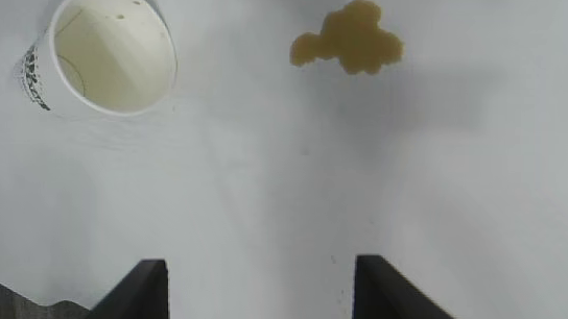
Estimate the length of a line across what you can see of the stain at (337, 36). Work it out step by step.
True size ≈ 3.7 cm
Endpoints: (326, 16), (358, 73)
Size in pixels = √((358 − 326)² + (73 − 16)²) = 65 px
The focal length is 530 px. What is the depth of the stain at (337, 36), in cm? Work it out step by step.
Depth = focal length × true size / size in pixels = 530 × 3.7 / 65 = 30.2 cm
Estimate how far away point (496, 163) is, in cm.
26.5
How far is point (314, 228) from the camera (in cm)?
32.2
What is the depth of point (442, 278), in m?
0.286
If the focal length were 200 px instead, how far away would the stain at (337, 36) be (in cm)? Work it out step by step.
Depth = focal length × true size / size in pixels = 200 × 3.7 / 65 = 11.4 cm
